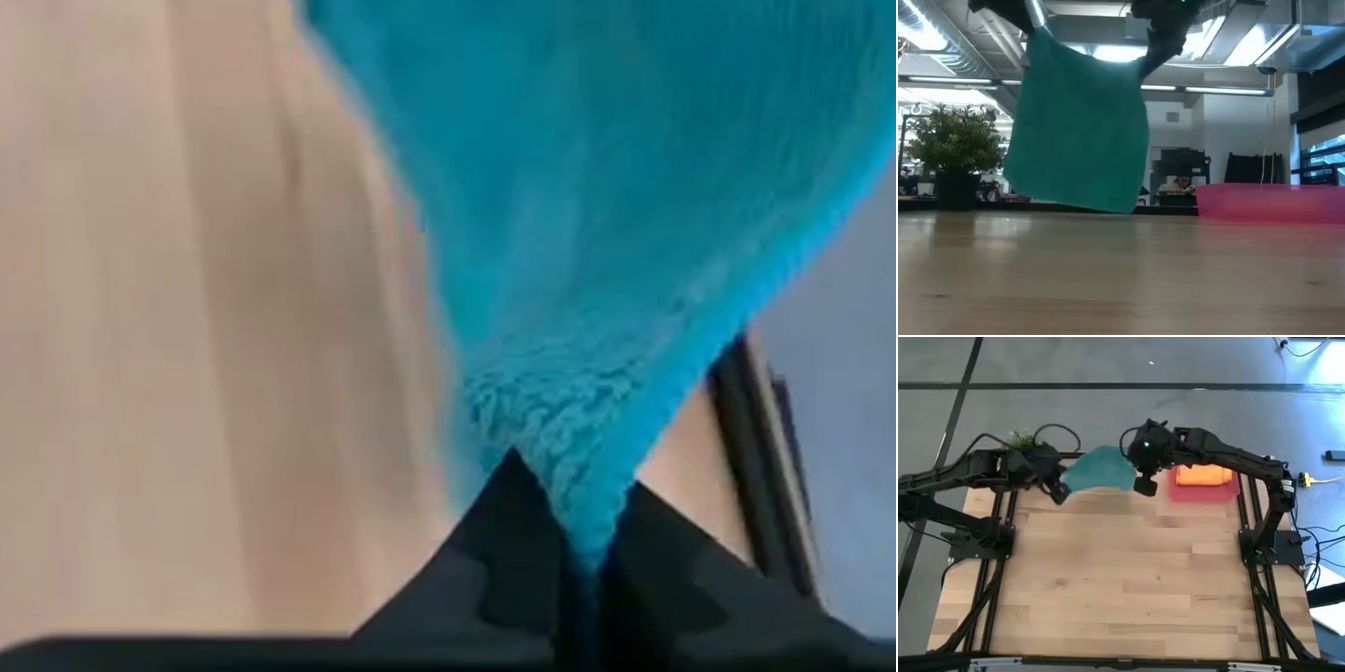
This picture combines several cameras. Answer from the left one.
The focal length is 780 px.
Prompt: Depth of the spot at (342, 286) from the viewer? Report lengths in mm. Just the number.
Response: 384

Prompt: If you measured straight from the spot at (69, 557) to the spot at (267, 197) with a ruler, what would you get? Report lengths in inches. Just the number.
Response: 7.3

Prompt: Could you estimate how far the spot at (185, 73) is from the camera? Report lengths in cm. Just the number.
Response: 39.5

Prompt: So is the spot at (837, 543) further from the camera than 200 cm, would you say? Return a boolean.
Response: false

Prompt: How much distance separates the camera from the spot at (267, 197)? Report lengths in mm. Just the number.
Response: 387

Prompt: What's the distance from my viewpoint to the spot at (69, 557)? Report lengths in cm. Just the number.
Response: 32.8

